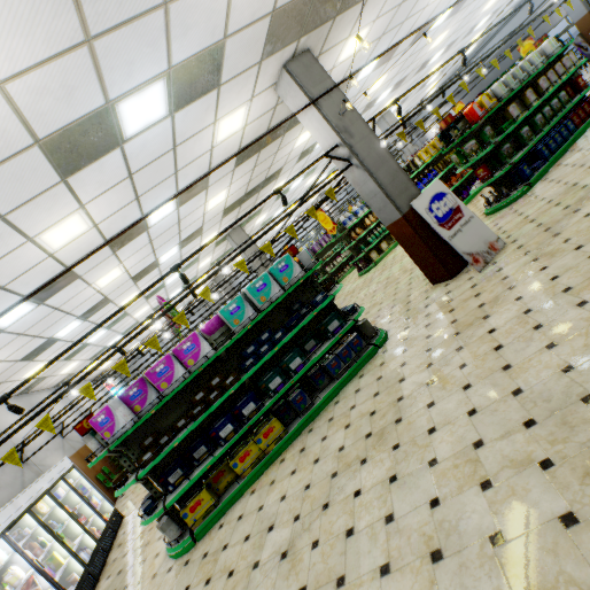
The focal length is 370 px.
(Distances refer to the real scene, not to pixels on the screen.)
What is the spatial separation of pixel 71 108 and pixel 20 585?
6903mm

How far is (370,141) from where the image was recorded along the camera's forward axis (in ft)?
22.9

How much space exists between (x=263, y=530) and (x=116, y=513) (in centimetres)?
772

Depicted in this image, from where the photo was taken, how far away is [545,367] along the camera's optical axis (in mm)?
3268

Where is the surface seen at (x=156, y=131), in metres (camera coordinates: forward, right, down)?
(5.59, -2.05, -2.42)

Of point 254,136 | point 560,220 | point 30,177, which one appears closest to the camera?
point 30,177

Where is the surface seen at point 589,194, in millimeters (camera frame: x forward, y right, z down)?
(5817, 4642, -1572)

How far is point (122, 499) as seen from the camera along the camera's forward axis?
12.1m

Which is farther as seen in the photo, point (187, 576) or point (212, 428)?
point (212, 428)

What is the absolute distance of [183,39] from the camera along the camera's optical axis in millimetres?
4432

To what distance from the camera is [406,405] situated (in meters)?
4.39

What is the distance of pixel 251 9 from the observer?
4.88 metres

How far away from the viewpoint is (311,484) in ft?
14.5

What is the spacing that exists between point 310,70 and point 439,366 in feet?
18.6

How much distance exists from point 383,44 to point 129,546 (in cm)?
1327

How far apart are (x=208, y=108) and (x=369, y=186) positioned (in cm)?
314

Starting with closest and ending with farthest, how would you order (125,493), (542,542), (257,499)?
(542,542), (257,499), (125,493)

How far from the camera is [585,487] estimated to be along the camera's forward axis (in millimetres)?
2168

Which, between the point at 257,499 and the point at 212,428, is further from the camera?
the point at 212,428

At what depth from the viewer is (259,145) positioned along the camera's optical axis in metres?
9.36

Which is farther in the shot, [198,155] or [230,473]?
[198,155]

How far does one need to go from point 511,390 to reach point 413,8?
982 cm

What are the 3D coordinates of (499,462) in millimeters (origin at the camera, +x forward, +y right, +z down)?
(2761, 1578, 1290)
